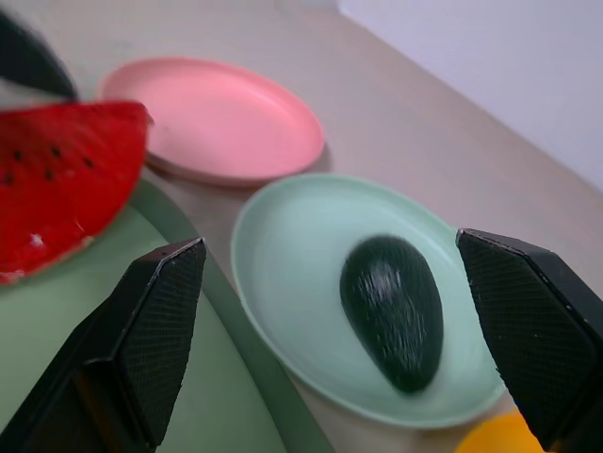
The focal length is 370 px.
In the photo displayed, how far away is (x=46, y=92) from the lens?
0.184 m

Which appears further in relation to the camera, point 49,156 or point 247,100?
point 247,100

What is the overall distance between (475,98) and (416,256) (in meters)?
0.541

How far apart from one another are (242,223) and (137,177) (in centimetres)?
6.8

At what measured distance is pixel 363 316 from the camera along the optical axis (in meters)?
0.215

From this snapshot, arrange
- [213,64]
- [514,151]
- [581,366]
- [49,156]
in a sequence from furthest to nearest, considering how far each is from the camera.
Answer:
[514,151], [213,64], [49,156], [581,366]

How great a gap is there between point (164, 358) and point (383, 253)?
0.173m

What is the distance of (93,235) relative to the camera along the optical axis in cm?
20.3

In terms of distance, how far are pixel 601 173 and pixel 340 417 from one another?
0.595 meters

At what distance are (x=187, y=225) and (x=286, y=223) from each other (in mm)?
69

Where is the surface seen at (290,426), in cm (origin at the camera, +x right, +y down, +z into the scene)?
(-0.3, 9.4, 17.3)

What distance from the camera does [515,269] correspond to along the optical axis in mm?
76

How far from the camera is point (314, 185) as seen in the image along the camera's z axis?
0.999ft

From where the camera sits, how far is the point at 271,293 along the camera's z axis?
8.67 inches

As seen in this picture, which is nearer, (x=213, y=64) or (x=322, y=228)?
(x=322, y=228)

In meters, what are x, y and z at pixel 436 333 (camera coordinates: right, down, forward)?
(0.081, 0.062, 0.214)

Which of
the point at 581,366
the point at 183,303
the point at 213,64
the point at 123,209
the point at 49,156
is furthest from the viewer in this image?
the point at 213,64

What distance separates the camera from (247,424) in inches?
6.64

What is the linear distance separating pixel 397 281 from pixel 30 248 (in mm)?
195

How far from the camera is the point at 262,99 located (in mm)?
397

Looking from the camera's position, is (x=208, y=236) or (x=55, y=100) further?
(x=208, y=236)

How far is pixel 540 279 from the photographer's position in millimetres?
69

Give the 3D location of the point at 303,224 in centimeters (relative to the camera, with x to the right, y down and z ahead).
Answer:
(0.5, -0.1, 27.3)
